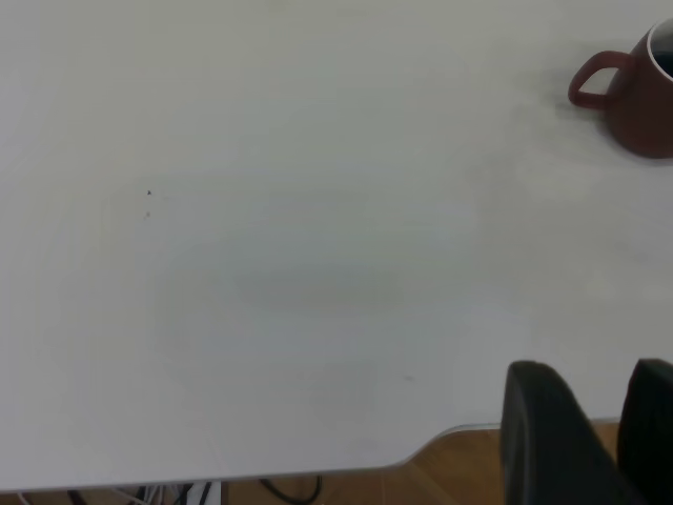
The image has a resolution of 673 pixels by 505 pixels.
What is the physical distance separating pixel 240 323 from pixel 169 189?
0.138 meters

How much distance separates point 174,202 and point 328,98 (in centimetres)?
16.9

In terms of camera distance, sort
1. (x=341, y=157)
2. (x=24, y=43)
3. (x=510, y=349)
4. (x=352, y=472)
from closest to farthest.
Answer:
(x=352, y=472), (x=510, y=349), (x=341, y=157), (x=24, y=43)

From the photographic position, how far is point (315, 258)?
0.521 metres

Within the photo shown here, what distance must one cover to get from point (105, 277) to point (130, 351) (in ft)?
0.224

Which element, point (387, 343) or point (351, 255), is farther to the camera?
point (351, 255)

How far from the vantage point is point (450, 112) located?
0.582 meters

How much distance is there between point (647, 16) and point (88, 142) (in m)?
0.536

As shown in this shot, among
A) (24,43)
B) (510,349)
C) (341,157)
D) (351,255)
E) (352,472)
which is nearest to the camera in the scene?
(352,472)

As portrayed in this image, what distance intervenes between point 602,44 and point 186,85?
0.390m

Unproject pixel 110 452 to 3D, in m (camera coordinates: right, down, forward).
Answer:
(-0.164, 0.136, 0.459)

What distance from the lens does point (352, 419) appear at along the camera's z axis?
467 mm

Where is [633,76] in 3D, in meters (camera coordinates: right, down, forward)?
(0.232, -0.147, 0.520)

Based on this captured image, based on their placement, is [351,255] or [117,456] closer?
[117,456]

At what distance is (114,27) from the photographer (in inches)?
24.67

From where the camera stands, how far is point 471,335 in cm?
49.3

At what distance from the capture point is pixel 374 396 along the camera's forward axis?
0.474 metres

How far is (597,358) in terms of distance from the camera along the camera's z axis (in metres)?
0.484

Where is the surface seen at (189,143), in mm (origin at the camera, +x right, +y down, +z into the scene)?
(-136, -103, 570)

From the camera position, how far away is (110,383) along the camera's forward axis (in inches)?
18.89

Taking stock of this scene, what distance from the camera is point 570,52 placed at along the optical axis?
1.999 feet
